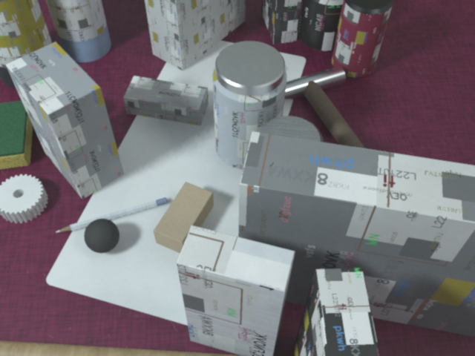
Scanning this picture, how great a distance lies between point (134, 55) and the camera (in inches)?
32.49

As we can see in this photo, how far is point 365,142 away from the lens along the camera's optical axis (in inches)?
28.51

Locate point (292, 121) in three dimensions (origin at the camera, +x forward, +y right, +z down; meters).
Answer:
(0.596, 0.062, -0.064)

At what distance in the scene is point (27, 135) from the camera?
701mm

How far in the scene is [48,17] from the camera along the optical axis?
2.885 ft

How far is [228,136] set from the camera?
2.112ft

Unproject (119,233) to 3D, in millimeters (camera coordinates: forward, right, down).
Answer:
(611, -137, 64)

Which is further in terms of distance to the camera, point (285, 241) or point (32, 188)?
point (32, 188)

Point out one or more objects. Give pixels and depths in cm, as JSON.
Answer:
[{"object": "box", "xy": [233, 291], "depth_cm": 42.7}, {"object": "pencil", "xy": [116, 214], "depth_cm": 64.2}]

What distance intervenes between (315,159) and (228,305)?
5.68 inches

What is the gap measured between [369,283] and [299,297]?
0.288ft

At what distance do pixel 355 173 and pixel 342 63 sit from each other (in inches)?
15.49

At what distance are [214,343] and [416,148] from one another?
1.255ft

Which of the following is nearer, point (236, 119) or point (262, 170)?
point (262, 170)

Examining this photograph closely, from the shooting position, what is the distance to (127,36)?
85.2 centimetres

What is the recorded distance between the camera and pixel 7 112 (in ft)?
2.325

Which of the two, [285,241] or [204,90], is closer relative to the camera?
[285,241]

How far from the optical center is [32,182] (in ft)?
2.142
